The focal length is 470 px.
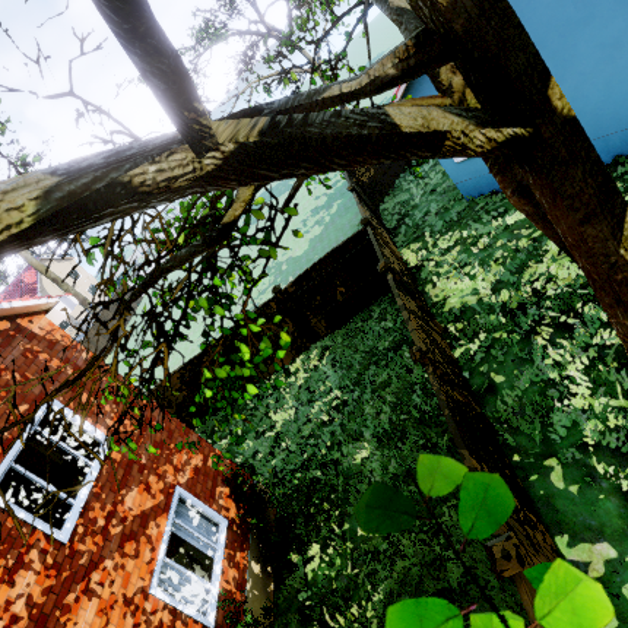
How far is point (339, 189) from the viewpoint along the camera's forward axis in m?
25.8

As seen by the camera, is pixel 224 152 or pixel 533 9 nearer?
pixel 224 152

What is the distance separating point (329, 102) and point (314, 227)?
70.2ft

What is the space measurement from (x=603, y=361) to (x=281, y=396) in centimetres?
877

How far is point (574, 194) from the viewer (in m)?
2.92

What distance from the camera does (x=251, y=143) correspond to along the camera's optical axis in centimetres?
179

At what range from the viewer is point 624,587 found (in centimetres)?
621

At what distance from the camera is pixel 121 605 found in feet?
23.4

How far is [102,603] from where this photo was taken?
22.6ft

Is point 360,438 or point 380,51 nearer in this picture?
point 360,438

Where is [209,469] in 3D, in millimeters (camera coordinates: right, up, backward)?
(-2287, -3330, -10331)

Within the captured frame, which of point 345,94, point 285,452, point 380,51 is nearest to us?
point 345,94

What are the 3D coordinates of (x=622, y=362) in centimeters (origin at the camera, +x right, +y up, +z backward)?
(525, -79, -828)

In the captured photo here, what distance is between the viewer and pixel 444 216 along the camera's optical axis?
15529 millimetres

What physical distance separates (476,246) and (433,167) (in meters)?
7.04

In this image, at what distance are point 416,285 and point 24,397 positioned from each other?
10.1m

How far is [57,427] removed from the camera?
802cm

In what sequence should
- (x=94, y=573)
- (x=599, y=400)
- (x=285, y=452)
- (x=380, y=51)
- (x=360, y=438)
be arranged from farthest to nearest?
(x=380, y=51) > (x=285, y=452) > (x=360, y=438) > (x=599, y=400) > (x=94, y=573)

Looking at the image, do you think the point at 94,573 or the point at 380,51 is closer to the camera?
the point at 94,573

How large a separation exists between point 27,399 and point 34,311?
1.92 metres

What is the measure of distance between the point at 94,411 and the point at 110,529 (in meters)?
2.10

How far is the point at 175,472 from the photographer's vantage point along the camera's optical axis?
31.1ft

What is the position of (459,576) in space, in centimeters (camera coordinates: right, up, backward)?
(216, -388, -739)
